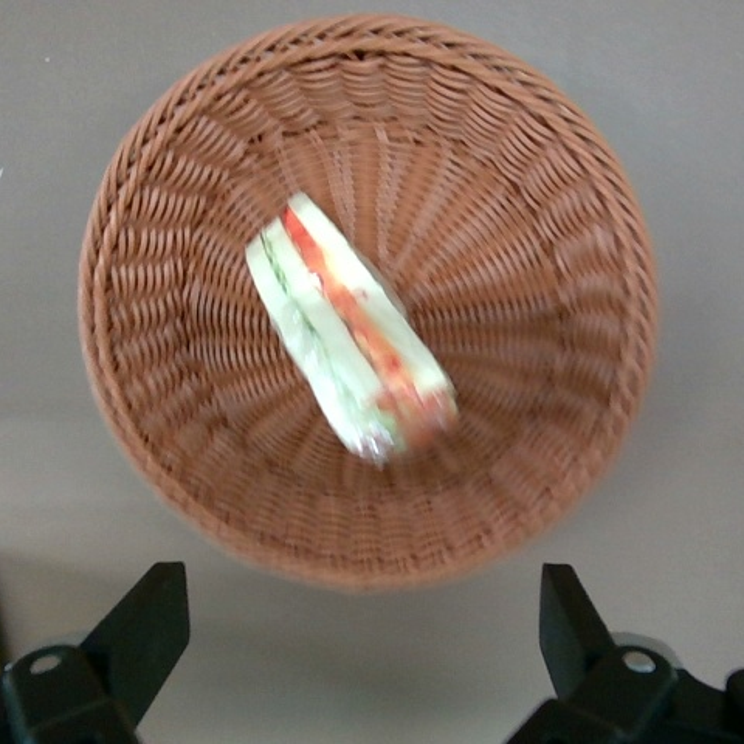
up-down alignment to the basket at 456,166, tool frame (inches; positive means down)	-5.5
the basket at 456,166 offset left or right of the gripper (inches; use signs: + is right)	1.4
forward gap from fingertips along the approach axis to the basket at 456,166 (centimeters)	18.7
